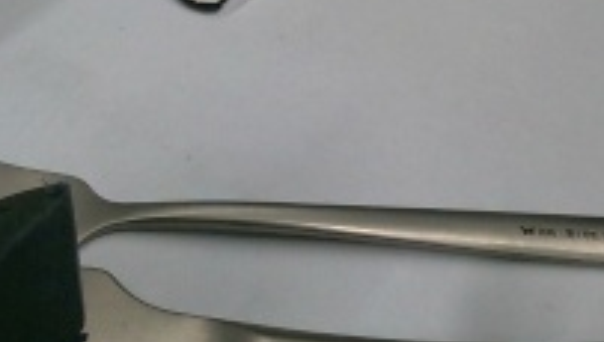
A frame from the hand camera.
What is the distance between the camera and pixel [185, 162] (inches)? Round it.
roughly 6 inches
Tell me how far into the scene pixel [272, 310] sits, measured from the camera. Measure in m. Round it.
roughly 0.13 metres
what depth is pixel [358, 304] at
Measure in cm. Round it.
roughly 14 centimetres
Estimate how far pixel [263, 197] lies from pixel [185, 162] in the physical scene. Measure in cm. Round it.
roughly 2 centimetres
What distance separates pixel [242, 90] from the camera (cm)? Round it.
roughly 17 centimetres
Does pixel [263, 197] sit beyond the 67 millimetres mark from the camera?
yes
